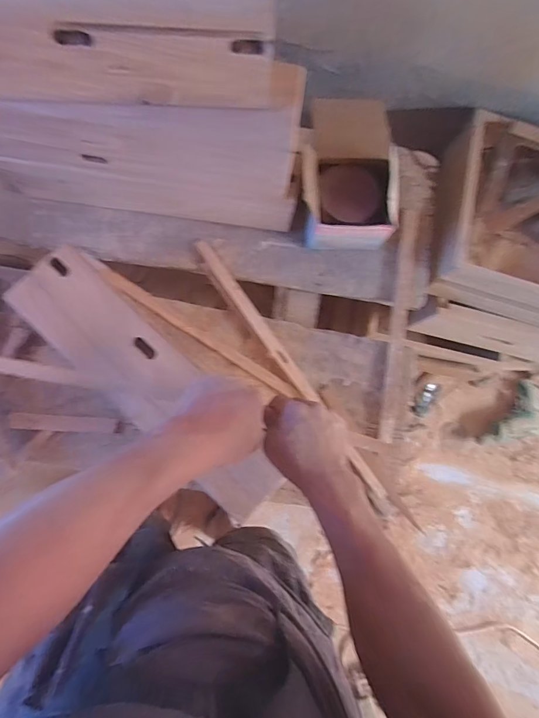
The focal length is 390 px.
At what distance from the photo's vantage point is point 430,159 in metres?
0.72

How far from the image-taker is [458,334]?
2.826 ft

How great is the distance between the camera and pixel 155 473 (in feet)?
1.08

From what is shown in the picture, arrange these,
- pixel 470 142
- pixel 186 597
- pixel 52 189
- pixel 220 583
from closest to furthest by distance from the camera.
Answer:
pixel 186 597
pixel 220 583
pixel 52 189
pixel 470 142

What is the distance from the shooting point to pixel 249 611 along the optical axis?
35.0 centimetres

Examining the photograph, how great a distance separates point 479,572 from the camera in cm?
131.5

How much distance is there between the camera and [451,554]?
1.32 metres

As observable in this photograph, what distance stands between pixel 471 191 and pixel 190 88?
20.58 inches

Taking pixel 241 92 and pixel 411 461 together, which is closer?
pixel 241 92

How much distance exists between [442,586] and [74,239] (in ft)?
4.90

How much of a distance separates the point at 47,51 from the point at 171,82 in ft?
0.40

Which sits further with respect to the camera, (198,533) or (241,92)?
(198,533)

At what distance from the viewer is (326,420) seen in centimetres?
44.6

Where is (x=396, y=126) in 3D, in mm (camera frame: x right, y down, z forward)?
(305, -559, 931)

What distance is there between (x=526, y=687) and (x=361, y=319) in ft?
4.59

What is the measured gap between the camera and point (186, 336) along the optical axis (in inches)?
25.95

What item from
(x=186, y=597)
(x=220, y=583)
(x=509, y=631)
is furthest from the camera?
(x=509, y=631)

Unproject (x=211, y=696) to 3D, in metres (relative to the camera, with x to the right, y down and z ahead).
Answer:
(-0.039, 0.228, 0.261)

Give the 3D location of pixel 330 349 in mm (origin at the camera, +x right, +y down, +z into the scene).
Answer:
(107, -16, 681)

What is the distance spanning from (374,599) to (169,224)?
0.62 metres

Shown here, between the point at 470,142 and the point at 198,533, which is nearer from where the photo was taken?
the point at 470,142

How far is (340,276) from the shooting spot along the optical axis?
697 millimetres

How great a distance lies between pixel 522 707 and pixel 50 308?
1.84m
